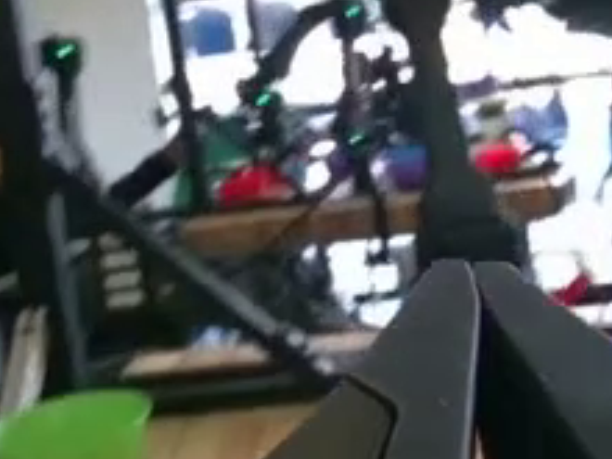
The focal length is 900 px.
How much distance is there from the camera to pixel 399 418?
0.069 meters

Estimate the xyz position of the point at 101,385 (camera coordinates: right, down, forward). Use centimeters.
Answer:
(-18.2, 13.9, 86.2)

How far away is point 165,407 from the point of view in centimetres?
82.4

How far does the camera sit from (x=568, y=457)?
2.77 inches

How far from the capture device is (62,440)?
0.720 meters

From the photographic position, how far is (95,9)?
3723 millimetres

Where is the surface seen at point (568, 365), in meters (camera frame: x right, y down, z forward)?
(0.023, 0.012, 0.077)

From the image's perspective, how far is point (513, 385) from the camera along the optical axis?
0.277 feet

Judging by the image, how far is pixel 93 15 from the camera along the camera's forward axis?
3726 mm

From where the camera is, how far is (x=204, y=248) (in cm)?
180.3

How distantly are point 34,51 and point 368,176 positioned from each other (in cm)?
107.2

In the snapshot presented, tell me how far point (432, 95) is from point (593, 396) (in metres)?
0.742

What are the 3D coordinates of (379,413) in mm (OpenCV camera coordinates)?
(6, 14, 69)

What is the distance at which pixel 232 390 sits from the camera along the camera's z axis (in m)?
0.812
